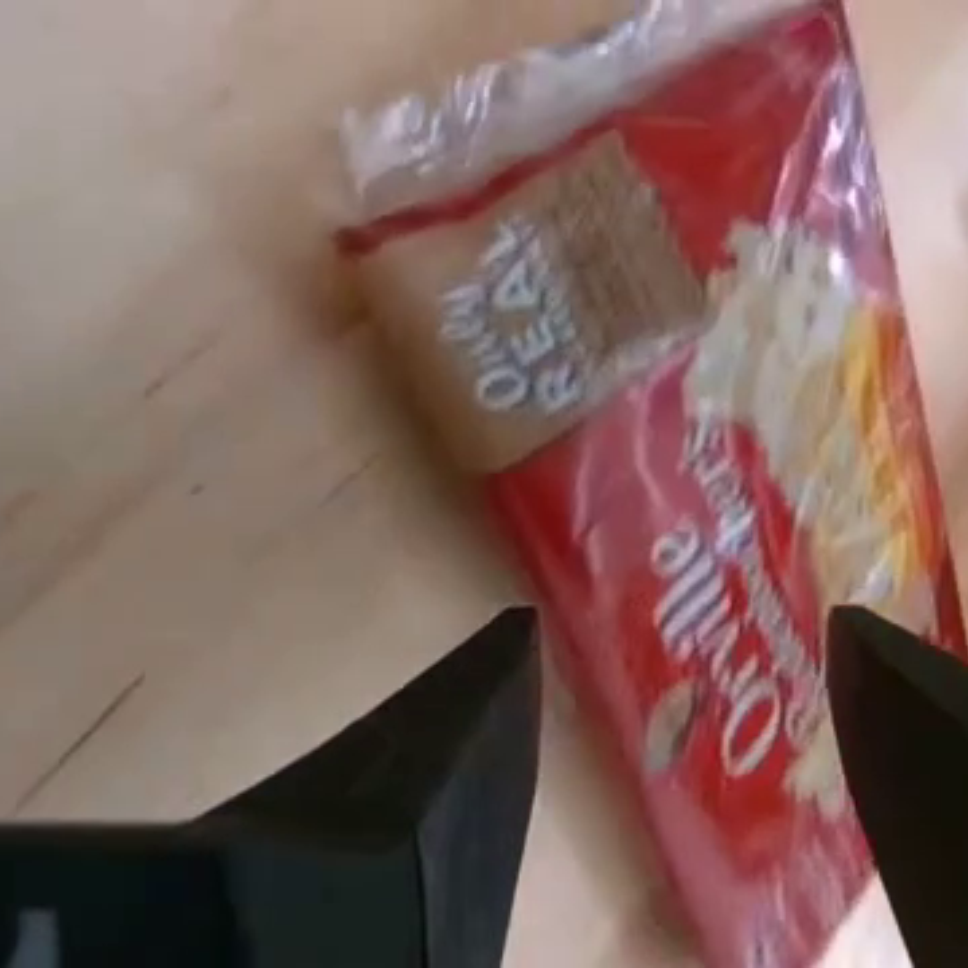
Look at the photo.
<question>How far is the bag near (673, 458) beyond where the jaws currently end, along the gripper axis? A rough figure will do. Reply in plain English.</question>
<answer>Along the gripper's pointing direction, the bag near (673, 458) lies ahead of the fingertips by 0.02 metres.</answer>
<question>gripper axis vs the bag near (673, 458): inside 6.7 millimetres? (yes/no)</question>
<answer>No</answer>
